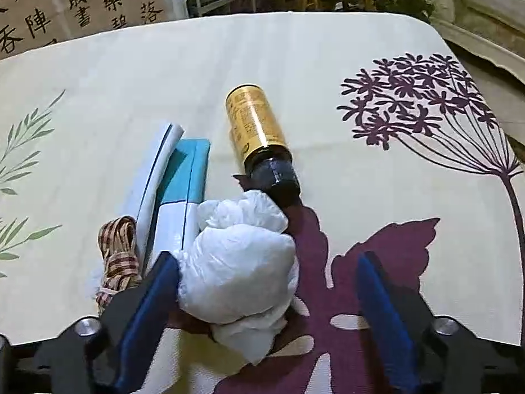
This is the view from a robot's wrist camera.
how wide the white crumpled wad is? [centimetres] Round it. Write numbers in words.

Four centimetres

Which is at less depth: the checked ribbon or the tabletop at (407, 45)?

The checked ribbon

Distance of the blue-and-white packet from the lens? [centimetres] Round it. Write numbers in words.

Sixteen centimetres

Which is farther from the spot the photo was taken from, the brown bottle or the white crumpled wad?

The brown bottle

